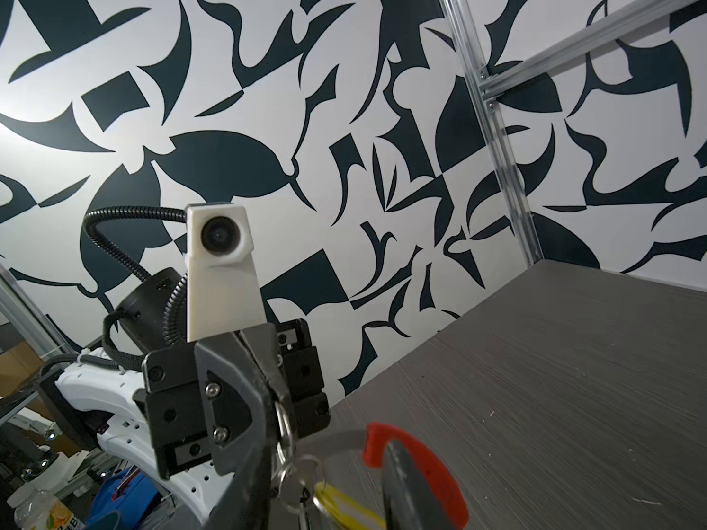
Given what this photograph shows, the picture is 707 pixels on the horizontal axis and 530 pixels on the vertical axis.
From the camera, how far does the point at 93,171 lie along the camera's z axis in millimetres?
560

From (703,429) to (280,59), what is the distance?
81.1cm

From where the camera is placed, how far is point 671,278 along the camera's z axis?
612 mm

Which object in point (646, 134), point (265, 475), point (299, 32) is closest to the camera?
point (265, 475)

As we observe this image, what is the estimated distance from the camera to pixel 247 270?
0.629 feet

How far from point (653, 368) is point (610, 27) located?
455mm

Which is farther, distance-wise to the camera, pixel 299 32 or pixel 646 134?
pixel 299 32

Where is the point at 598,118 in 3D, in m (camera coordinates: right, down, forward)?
(0.418, -0.236, 0.590)

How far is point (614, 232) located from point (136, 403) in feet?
2.735

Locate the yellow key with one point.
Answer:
(352, 516)

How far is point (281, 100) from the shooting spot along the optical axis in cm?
63.9

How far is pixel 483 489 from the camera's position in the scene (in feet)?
1.407

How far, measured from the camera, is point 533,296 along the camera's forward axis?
0.718 metres

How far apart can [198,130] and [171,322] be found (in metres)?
0.502

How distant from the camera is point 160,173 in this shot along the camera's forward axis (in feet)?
1.946

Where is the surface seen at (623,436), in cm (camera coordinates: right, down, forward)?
(33.2, 19.9, 41.7)

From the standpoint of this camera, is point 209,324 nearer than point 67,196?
Yes

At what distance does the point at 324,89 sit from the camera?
662mm
